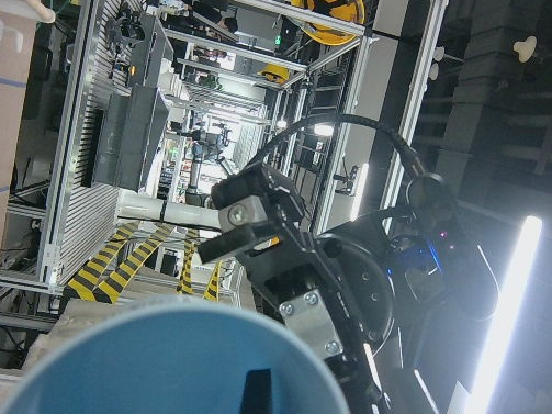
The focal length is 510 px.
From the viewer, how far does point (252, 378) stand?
0.147 meters

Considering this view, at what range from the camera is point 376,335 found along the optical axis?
0.250 m

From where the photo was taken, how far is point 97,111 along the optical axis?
6.229 feet

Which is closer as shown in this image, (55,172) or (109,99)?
(55,172)

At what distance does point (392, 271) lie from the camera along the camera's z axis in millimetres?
290

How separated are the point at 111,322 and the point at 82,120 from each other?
178.5 centimetres

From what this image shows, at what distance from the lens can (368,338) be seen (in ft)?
0.805

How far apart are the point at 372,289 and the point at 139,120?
1797mm

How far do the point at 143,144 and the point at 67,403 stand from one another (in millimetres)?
1864

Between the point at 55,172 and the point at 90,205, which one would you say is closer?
the point at 55,172

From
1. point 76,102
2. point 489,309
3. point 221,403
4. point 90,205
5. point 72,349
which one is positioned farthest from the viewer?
point 90,205

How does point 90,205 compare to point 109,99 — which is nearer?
point 109,99

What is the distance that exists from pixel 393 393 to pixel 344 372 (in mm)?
27

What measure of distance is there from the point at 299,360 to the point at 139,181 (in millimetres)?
1881

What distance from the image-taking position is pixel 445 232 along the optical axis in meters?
0.286

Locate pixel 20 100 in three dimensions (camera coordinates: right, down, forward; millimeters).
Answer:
(-577, -240, 1173)

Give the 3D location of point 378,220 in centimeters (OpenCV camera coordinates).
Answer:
(6.5, 0.8, 32.1)

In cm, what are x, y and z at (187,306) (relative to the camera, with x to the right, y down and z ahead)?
(-2.7, 3.1, 15.6)

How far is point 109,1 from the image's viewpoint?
1784 mm

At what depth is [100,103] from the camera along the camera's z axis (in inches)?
75.45

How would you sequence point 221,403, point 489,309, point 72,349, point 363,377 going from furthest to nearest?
point 489,309 > point 363,377 > point 221,403 > point 72,349

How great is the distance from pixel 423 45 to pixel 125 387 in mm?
1292

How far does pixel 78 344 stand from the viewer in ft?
0.501
